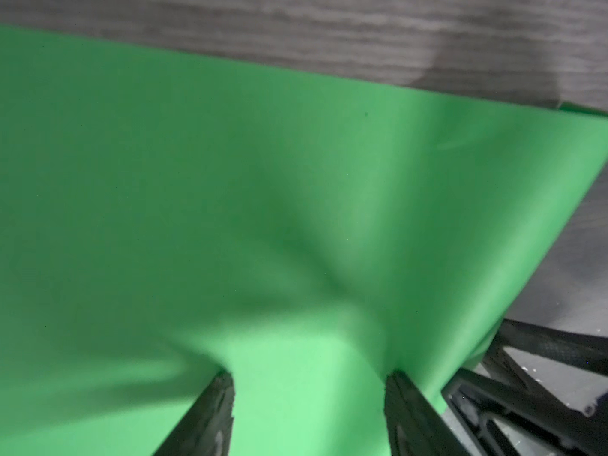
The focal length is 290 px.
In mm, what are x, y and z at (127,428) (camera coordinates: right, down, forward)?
(-55, 58, 89)

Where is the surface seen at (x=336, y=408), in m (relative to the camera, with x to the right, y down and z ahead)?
(0.014, 0.071, 0.122)

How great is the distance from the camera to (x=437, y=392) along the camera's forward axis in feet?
0.44

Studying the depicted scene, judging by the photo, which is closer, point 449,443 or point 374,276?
point 449,443

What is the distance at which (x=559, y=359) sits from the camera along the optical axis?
0.410 feet

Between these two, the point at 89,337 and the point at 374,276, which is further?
the point at 374,276

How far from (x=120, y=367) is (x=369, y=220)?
79 mm

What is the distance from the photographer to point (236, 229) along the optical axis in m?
0.07

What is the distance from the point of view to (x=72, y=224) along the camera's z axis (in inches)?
2.40

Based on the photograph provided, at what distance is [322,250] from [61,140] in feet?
0.20

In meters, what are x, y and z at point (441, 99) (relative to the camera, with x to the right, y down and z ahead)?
(0.033, -0.029, 0.070)

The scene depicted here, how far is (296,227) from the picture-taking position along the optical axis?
0.08 m

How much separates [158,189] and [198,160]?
0.01m

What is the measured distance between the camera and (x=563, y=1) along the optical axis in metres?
0.07

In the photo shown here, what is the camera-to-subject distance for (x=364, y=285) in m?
0.09

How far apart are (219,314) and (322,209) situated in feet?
0.13

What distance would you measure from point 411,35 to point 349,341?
0.09 m

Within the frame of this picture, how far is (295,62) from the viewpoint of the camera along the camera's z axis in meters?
0.06

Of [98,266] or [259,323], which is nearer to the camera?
[98,266]

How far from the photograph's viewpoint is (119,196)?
61 mm

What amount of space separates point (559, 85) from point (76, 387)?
0.15 metres

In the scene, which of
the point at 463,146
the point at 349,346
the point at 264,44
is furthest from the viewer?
the point at 349,346

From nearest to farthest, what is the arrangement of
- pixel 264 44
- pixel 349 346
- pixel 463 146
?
pixel 264 44 → pixel 463 146 → pixel 349 346
